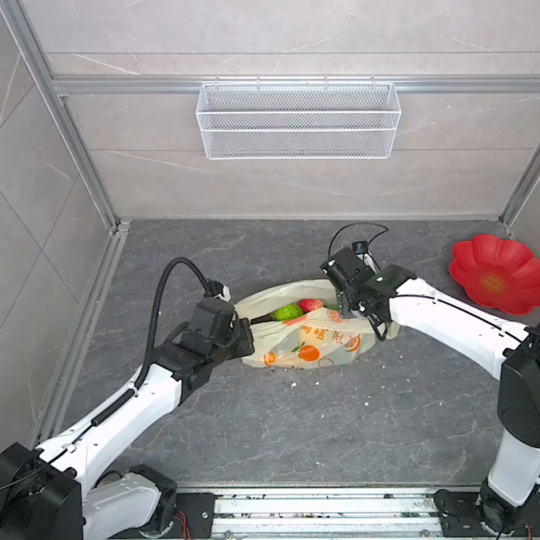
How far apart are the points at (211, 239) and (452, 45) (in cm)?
76.3
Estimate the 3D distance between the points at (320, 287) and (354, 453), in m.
0.337
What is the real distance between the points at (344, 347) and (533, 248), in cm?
63.7
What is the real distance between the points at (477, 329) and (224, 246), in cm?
78.2
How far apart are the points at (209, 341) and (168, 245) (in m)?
0.598
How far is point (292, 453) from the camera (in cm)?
82.2
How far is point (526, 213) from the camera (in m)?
1.215
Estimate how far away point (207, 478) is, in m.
0.792
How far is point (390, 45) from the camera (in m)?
0.890
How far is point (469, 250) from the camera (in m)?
1.123
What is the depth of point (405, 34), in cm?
87.1
